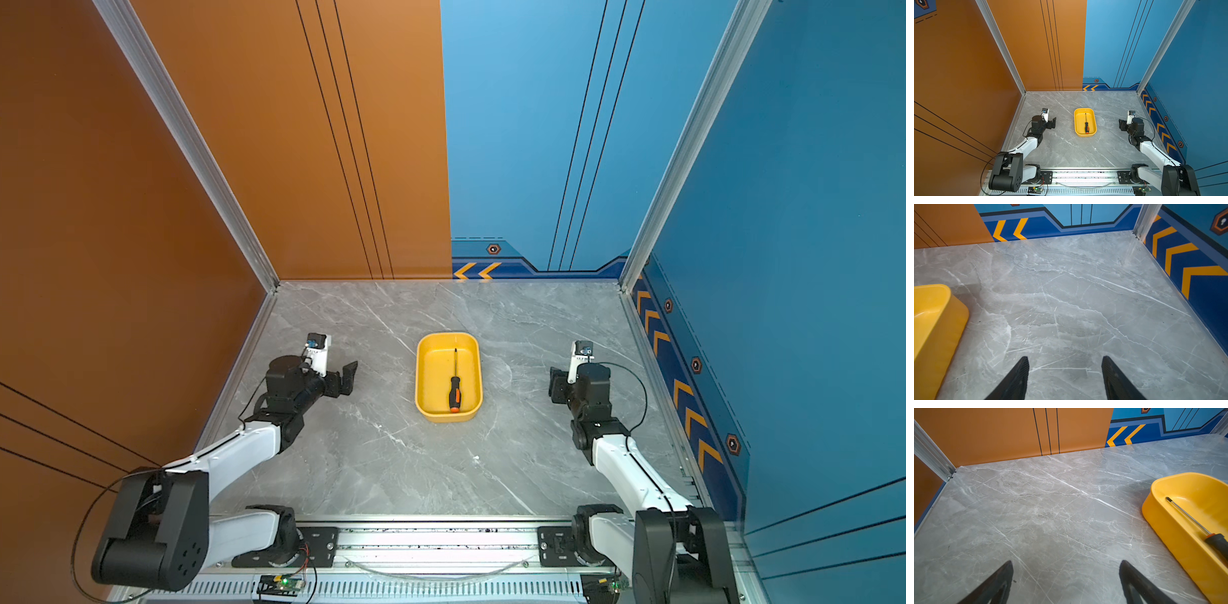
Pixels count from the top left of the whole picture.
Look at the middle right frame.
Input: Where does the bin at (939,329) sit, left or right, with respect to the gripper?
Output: left
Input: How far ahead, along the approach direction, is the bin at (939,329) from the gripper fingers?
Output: 3.1 inches
